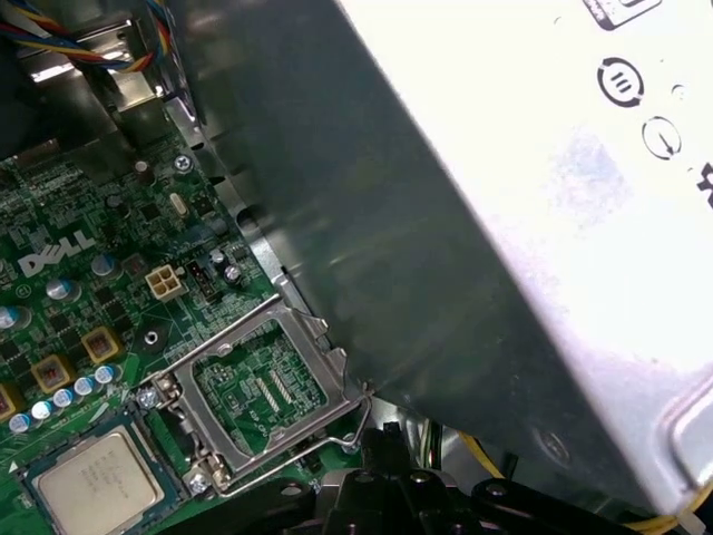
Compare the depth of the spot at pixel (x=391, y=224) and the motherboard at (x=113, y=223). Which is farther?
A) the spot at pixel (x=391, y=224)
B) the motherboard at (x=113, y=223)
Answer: B
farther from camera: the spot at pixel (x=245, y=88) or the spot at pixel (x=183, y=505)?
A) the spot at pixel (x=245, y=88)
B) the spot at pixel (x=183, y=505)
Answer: B
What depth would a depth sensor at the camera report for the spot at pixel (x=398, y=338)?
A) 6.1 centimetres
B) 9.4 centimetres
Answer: B
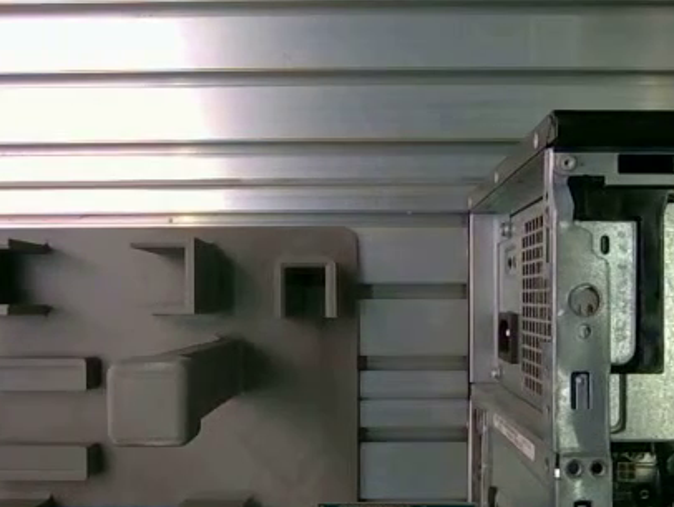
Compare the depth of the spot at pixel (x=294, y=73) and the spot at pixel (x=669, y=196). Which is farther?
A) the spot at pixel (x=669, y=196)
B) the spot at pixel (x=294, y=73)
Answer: B
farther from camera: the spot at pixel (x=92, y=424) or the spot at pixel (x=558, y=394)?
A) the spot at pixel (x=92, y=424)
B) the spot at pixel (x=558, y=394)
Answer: A
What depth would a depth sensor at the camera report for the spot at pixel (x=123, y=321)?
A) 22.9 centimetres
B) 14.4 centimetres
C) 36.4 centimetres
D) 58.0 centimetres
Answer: C
